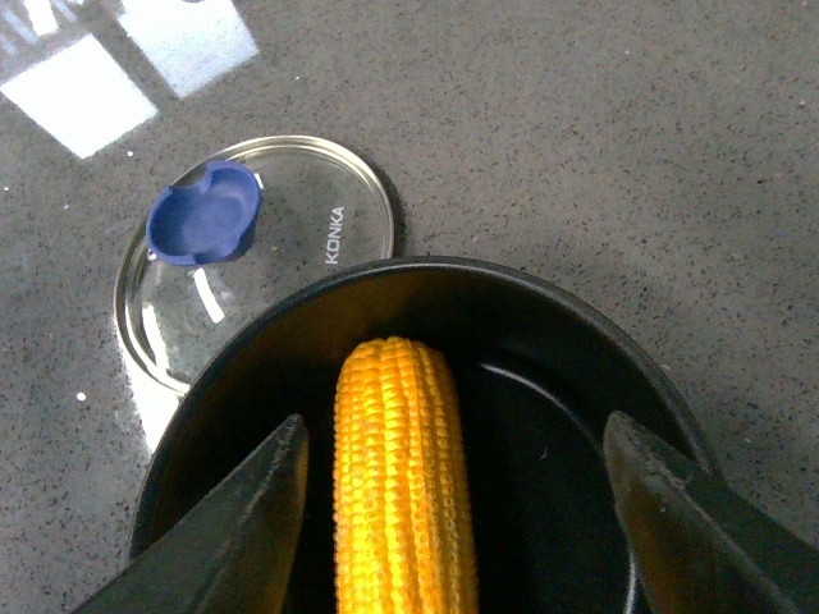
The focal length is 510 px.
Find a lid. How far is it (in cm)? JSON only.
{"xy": [225, 243], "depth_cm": 22.9}
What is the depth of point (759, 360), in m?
0.218
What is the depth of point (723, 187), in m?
0.258
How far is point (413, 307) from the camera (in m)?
0.187
